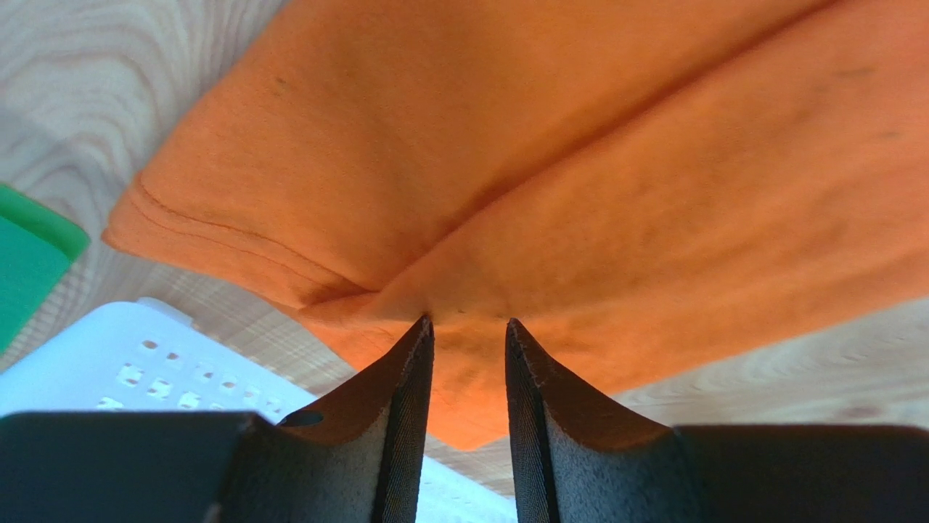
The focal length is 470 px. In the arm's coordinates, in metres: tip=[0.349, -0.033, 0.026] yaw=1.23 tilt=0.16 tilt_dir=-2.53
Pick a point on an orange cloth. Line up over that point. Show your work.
Orange cloth: at (624, 171)
Spot straight below the gripper: (470, 316)
Gap right in the image ≈ 0.038 m
Gap up in the image ≈ 0.052 m
Image right, in the arm's axes = (cos(yaw), sin(yaw)) = (cos(1.23), sin(1.23)) = (0.334, 0.942)
Image up, in the arm's axes = (-sin(yaw), cos(yaw)) = (-0.942, 0.334)
Move = gap right · image right + gap up · image up = 0.038 · (0.334, 0.942) + 0.052 · (-0.942, 0.334) = (-0.036, 0.053) m
Target = tip + move = (0.349, -0.033) + (-0.036, 0.053) = (0.313, 0.020) m
Length of the move = √((-0.036)² + 0.053²) = 0.064 m
Lined up before the move (within 0.02 m)? 0.064 ≥ 0.02, so no
